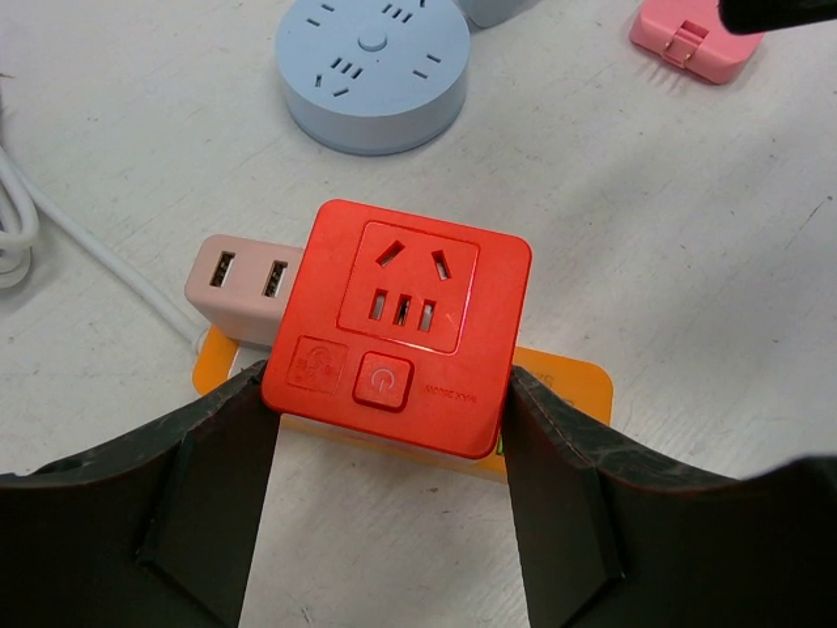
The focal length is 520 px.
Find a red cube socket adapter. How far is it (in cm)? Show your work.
Location: (406, 327)
Edge pixels: (288, 302), (512, 352)
Apparent size = √((512 - 288)² + (352 - 302)²) = 230 px
Real size ≈ 5.8 cm
Distance = focal length × real size / apparent size = 520 × 5.8 / 230 = 13.1 cm
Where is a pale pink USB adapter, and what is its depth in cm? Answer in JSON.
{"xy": [242, 280], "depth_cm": 16.1}
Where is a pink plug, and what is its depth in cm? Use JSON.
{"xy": [693, 41], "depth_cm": 27.8}
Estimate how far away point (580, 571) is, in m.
0.077
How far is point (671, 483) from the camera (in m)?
0.064
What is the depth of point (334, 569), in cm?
20.0
